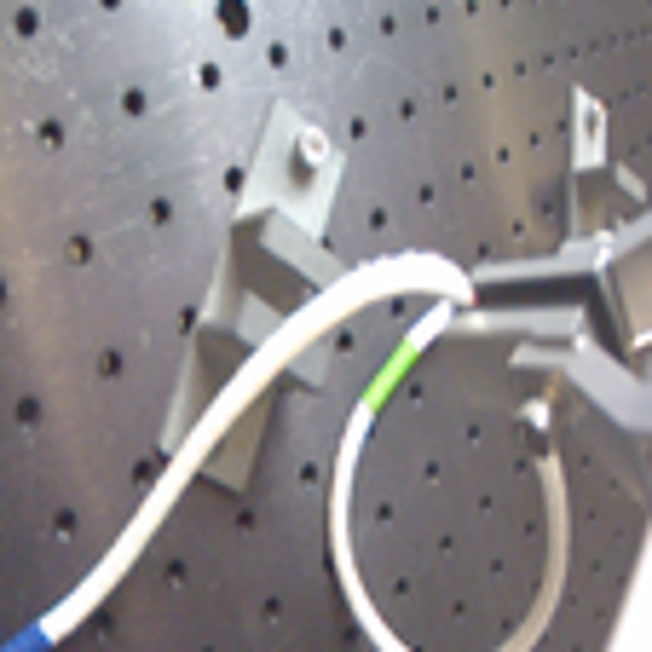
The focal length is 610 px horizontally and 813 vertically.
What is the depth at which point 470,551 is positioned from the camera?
0.23 meters

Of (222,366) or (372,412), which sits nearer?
(222,366)

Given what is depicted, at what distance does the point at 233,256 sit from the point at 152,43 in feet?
0.17

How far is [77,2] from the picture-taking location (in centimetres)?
14.6

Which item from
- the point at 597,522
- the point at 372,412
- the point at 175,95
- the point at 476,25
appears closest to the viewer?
the point at 175,95

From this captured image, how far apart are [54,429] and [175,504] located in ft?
0.12

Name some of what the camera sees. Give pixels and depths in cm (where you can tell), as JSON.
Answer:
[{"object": "green band", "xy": [401, 372]}, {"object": "fixture", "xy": [279, 250], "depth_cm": 15.1}]

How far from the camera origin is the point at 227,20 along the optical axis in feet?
0.60

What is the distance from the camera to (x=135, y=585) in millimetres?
157

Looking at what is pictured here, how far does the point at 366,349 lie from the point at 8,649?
0.13 m

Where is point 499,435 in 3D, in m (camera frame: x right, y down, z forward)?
(0.071, 0.034, 0.241)

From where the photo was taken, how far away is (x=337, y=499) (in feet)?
0.62

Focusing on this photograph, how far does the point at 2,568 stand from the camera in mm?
136

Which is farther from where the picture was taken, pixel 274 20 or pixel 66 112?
pixel 274 20

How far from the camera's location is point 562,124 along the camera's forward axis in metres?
0.27

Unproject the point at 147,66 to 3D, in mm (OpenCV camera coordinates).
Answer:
(-50, -54, 158)

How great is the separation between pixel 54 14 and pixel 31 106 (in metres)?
0.02

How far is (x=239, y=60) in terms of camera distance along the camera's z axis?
174 millimetres
